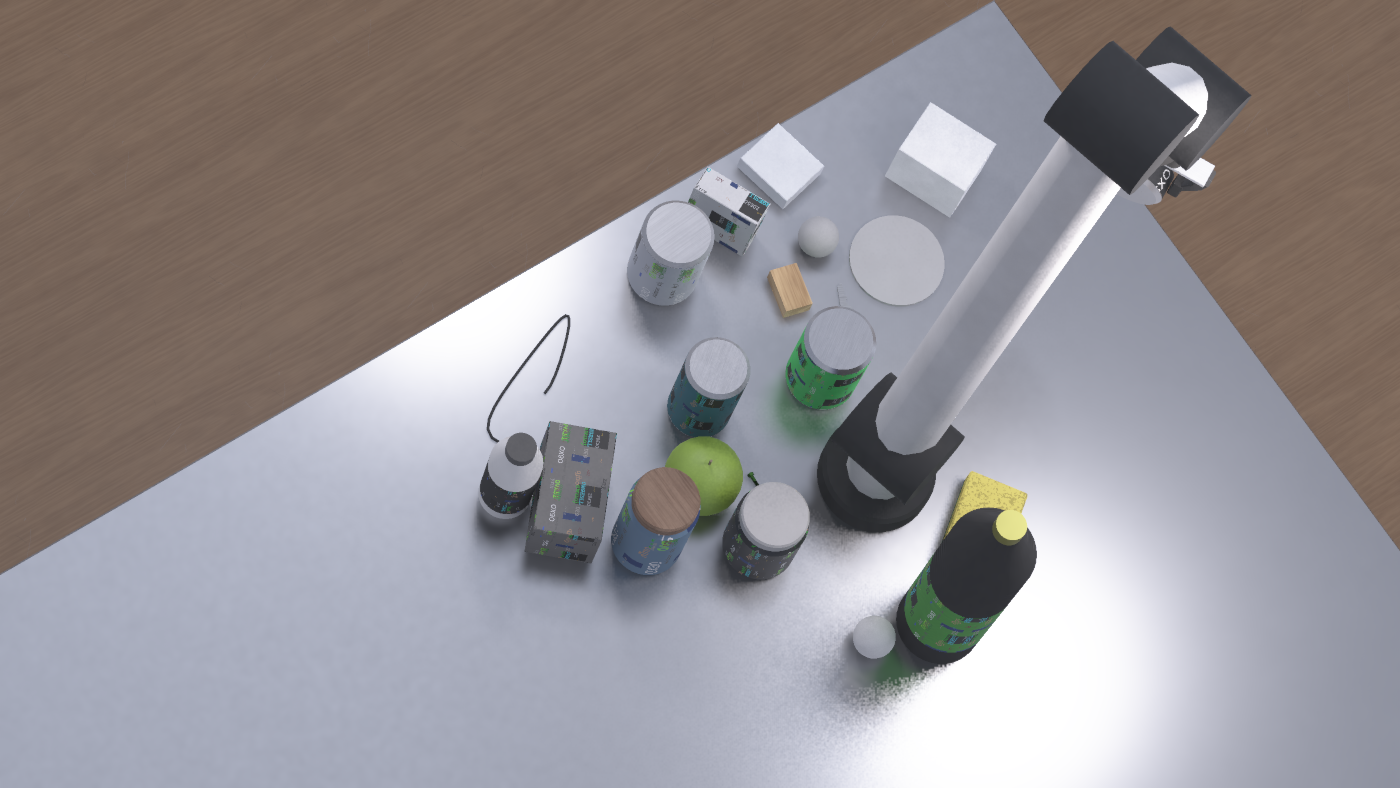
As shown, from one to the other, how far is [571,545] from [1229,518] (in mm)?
697

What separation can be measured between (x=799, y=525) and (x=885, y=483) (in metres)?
0.095

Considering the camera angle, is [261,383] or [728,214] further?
[261,383]

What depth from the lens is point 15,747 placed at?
3.782 meters

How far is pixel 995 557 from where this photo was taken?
3721mm

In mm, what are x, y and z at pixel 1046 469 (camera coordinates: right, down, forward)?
(357, 78, 4060)

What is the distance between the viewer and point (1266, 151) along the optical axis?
5.078 m

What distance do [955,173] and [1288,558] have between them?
52.6 centimetres

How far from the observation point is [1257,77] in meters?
5.114

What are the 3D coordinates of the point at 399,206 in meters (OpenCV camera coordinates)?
(-0.370, -0.231, 4.852)

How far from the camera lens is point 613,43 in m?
4.978

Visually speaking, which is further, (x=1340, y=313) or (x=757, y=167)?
(x=1340, y=313)

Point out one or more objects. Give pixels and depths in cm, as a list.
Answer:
- jar [766, 530]: 387.8 cm
- bottle [966, 584]: 375.1 cm

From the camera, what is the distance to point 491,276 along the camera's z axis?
4.840 m

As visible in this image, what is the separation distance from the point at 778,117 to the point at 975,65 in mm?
794

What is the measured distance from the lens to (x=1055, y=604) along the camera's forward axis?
4010mm

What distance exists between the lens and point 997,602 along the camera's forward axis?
12.401 feet
